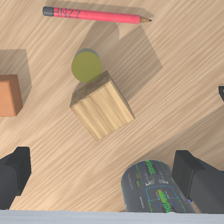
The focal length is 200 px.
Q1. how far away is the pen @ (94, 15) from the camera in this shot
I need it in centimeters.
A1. 19.4 cm

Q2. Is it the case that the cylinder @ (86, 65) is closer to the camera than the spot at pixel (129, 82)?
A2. Yes

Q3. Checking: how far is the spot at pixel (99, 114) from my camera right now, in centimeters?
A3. 19.3 cm

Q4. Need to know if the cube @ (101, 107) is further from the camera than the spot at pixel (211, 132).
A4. No

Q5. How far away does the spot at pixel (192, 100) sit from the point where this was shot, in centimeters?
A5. 24.9 cm

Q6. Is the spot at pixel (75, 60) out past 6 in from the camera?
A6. Yes

